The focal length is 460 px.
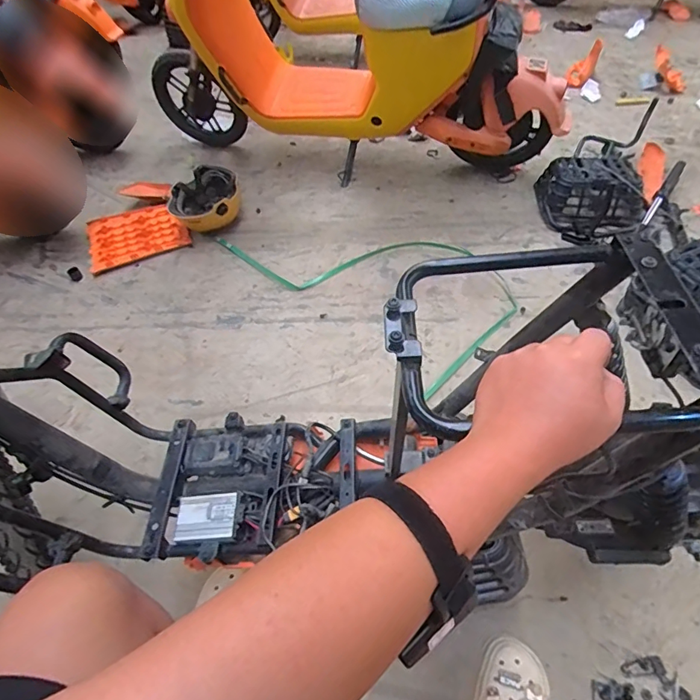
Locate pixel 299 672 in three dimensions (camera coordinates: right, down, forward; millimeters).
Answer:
(-23, 147, 209)

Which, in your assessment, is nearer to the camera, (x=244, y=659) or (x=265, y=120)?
(x=244, y=659)

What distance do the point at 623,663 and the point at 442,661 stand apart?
0.994 ft

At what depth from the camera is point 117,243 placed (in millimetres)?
1483

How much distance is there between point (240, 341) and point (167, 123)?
1.24 meters

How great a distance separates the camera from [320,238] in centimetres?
153.5

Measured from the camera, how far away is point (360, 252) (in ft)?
4.84

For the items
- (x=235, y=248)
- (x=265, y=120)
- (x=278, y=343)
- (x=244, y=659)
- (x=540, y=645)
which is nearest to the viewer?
(x=244, y=659)

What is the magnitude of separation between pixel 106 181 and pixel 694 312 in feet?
6.17

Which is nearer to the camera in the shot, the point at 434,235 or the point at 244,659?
the point at 244,659

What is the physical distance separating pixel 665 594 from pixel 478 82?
139.6 cm

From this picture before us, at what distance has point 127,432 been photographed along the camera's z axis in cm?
104.1

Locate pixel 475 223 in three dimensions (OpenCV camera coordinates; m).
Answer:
(0.426, -0.431, 1.548)

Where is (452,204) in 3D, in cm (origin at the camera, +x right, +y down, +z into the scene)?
(36.6, -51.9, 161.9)

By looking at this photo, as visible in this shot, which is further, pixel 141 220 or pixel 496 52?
pixel 141 220

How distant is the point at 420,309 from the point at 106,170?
1.32 metres

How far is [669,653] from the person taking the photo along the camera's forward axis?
77.9 cm

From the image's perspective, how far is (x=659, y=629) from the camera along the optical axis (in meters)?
0.80

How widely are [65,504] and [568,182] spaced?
5.491ft

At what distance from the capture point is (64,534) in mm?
609

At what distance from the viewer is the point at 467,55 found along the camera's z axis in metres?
1.31

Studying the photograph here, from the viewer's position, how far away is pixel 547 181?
5.087 feet

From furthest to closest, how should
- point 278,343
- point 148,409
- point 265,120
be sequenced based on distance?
point 265,120, point 278,343, point 148,409
